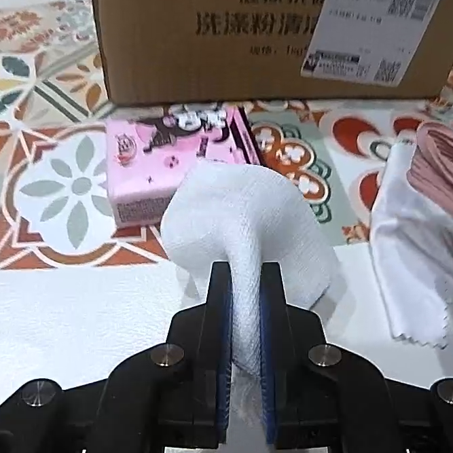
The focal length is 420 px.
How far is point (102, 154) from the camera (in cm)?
21.7
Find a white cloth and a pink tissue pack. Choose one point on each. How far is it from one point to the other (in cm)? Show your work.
White cloth: at (428, 260), depth ≈ 18.6 cm
Pink tissue pack: at (149, 153), depth ≈ 18.2 cm
Gap across the image ≈ 14.1 cm
Depth gap = 18.6 - 18.2 = 0.4 cm
Total distance = √(gap across the image² + depth gap²) = √(14.1² + 0.4²) = 14.1 cm
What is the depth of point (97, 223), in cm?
18.7
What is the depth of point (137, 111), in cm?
24.3
